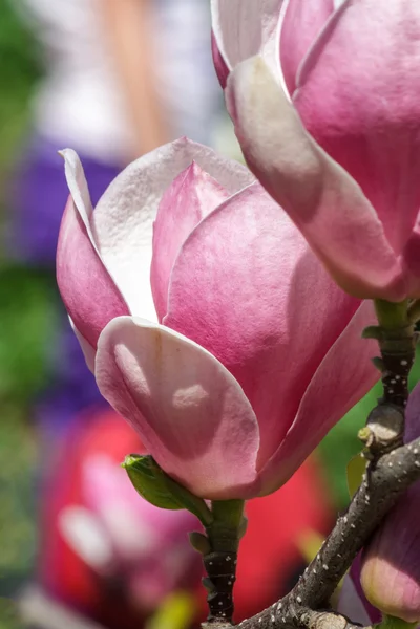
Compute the norm of the vector from the pink magnolia blossom at pixel (208, 319) to the pink petal at pixel (258, 306).
0.012 m

What's the depth of the flower stem at pixel (223, 558) in this frame?
A. 0.847 m
B. 0.391 m
B.

distance camera the pink magnolia blossom at pixel (208, 319)
A. 0.093 m
B. 0.357 m
C. 0.145 m
D. 0.228 m
B.

farther from camera: the point at (411, 182) than the green sepal at pixel (163, 487)?
A. Yes
B. No
B.

I want to know how far the green sepal at pixel (163, 487) is from the flower stem at pixel (223, 558).
A. 0.013 m
B. 0.024 m
B.

Between the point at (290, 375) and the point at (411, 182), how far is it?
A. 0.060 m
B. 0.132 m
A.

How far is the pink petal at pixel (258, 306) from where the picture was taken?
A. 0.250 m
B. 0.356 m
B.

depth of the point at (279, 462)
A. 2.717 m
B. 0.374 m
C. 1.403 m
D. 0.724 m
B.

